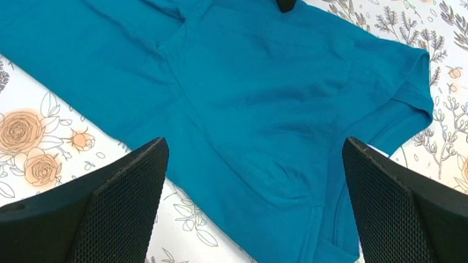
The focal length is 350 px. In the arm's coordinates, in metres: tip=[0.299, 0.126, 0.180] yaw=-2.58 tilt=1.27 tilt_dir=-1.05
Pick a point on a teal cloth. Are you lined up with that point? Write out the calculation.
Teal cloth: at (154, 36)
Spot straight below the gripper: (234, 194)
Offset right in the picture ≈ -0.084 m
Offset up in the picture ≈ 0.151 m
Picture right, in the arm's axes = (cos(yaw), sin(yaw)) = (cos(-2.58), sin(-2.58)) = (-0.846, -0.533)
Picture up, in the arm's axes = (-sin(yaw), cos(yaw)) = (0.533, -0.846)
Move = offset right × picture right + offset up × picture up = -0.084 × (-0.846, -0.533) + 0.151 × (0.533, -0.846) = (0.152, -0.083) m
Goal = tip + move = (0.299, 0.126) + (0.152, -0.083) = (0.451, 0.043) m
Distance to move = √(0.152² + (-0.083)²) = 0.173 m
Lined up (within 0.02 m)? 0.173 ≥ 0.02, so no
